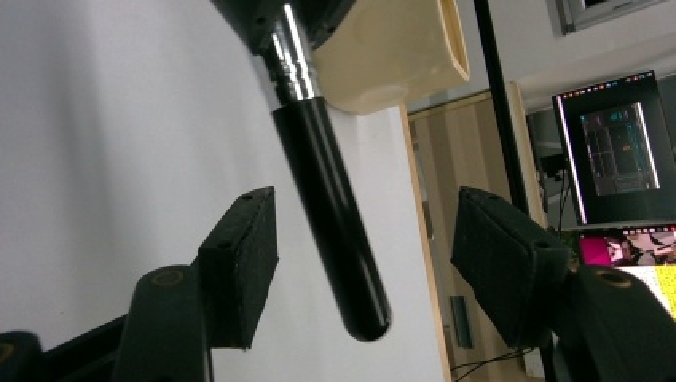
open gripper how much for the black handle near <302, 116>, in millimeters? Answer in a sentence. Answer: For the black handle near <302, 116>, the width is 14 millimeters.
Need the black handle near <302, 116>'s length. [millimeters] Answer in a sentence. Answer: Based on the photo, the length of the black handle near <302, 116> is estimated at 77 millimeters.
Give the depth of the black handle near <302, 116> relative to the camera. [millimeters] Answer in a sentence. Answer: Measured from the camera, the black handle near <302, 116> is 99 millimeters away.
